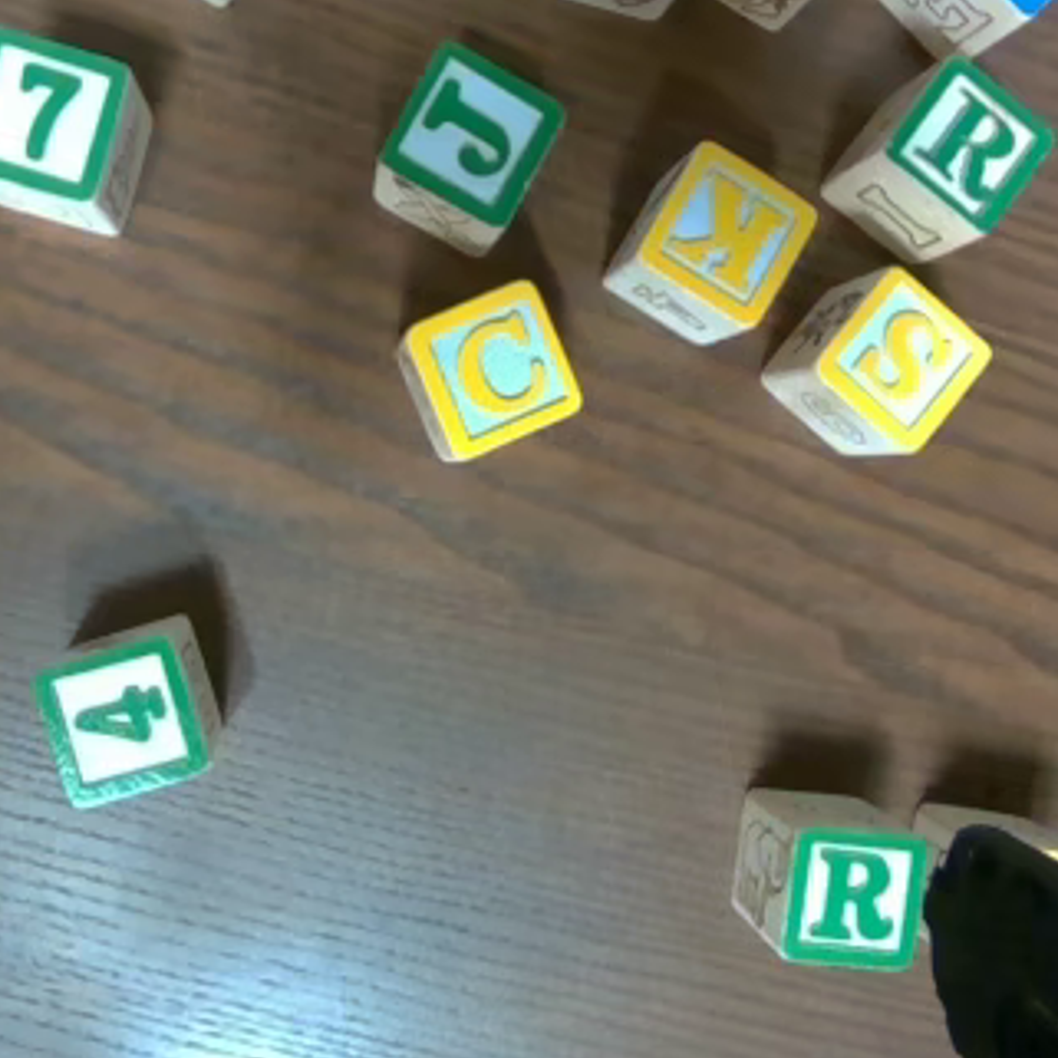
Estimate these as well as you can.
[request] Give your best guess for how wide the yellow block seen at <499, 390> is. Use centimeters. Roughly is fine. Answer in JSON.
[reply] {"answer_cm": 3}
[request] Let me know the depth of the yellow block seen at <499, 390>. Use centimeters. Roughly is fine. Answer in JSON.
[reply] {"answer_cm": 22}
